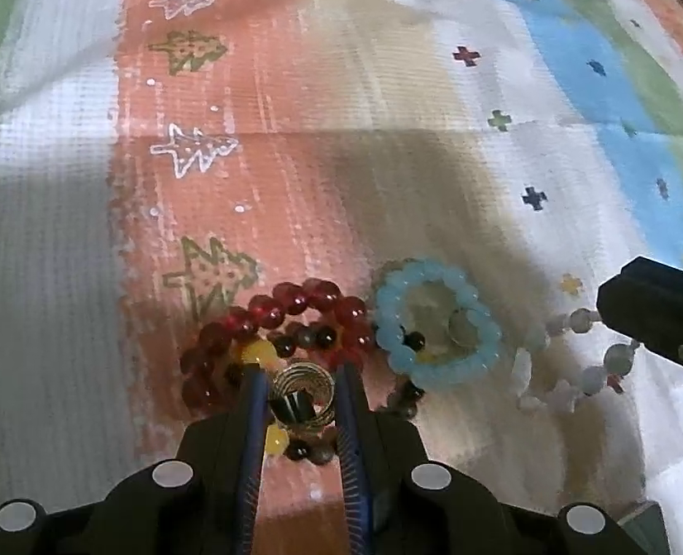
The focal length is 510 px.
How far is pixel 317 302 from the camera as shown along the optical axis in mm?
218

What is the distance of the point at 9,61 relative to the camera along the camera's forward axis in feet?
0.74

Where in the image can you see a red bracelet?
(291, 308)

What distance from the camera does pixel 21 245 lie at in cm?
19.0

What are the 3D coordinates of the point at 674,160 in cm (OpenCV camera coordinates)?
(28.7, -9.5, 35.9)

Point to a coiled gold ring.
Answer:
(301,391)

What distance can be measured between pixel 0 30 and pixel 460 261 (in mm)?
304

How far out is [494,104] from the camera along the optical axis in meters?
0.31

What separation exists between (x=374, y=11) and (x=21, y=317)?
0.975ft

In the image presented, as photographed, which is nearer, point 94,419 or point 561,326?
point 94,419

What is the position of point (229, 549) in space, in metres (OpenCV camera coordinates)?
(-0.016, 0.040, 0.066)

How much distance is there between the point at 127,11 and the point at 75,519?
0.30 meters

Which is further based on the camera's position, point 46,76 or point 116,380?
point 46,76

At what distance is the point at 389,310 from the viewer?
224 mm

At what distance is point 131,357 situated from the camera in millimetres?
188

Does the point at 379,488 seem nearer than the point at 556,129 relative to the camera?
Yes

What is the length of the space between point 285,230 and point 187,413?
94 millimetres

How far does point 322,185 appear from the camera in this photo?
0.25 m

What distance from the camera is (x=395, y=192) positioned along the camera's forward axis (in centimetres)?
25.9

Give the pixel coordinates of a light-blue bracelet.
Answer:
[429, 327]
